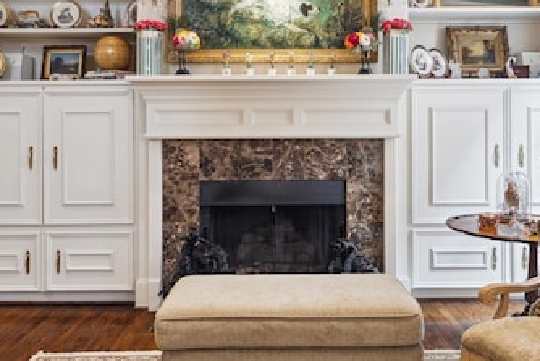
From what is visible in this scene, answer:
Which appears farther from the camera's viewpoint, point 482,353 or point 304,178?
point 304,178

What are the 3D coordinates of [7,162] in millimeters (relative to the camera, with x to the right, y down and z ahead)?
(-1833, -130, 4006)

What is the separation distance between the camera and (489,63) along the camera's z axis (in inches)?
170

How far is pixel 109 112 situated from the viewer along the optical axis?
3956mm

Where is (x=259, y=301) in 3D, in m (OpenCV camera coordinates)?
(-0.04, 0.50, 2.42)

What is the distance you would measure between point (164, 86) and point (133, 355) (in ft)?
5.52

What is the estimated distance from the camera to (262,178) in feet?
13.0

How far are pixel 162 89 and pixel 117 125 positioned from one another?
1.46 ft

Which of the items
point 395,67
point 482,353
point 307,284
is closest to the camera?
point 482,353

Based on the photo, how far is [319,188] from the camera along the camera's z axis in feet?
13.0

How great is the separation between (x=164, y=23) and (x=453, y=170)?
7.42 feet

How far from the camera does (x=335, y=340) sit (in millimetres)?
2368

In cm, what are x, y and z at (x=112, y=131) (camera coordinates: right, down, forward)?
(-110, -34, 397)

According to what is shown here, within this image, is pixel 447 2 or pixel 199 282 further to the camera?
pixel 447 2

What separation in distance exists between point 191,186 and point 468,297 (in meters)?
2.12

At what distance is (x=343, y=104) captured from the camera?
3837mm

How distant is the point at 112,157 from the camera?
13.1 feet

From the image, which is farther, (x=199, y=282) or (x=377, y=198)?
(x=377, y=198)

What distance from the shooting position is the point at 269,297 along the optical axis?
2468mm

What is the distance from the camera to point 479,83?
394 cm

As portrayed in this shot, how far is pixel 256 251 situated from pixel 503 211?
1.74m

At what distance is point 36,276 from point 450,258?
291 centimetres

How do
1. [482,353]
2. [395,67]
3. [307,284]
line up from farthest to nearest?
[395,67], [307,284], [482,353]
